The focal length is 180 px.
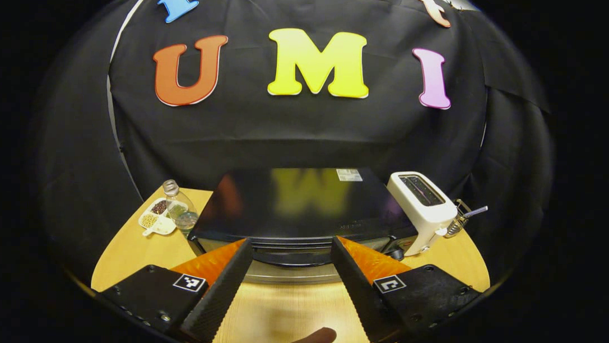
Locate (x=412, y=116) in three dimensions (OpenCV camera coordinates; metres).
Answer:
(0.395, -0.218, 0.535)

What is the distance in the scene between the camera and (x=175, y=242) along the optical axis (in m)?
0.32

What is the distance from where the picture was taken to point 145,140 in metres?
0.47

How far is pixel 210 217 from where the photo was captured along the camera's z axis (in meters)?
0.21

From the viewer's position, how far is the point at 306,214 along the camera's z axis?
23.2cm

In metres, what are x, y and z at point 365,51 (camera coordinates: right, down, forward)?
(0.209, -0.447, 0.444)

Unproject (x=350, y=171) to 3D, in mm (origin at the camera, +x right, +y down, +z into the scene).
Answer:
(89, 1, 340)

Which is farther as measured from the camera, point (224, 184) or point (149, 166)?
point (149, 166)

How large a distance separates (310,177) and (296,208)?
0.303ft

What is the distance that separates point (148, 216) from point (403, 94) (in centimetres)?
92.2

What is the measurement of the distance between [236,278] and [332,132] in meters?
0.54

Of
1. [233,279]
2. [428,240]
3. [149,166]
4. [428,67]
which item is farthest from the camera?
[149,166]

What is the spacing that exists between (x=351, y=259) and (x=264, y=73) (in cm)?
55.6

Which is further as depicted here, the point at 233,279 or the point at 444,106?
the point at 444,106

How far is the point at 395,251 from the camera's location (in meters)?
0.21

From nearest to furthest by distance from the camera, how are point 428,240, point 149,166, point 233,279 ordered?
point 233,279 → point 428,240 → point 149,166

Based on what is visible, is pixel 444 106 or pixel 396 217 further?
pixel 444 106

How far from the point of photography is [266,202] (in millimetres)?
253

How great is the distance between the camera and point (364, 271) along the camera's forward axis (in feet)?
0.29

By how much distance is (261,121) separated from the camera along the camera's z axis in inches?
20.79

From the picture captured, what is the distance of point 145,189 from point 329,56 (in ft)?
3.15

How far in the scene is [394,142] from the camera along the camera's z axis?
0.58 meters

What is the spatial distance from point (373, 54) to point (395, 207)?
22.10 inches
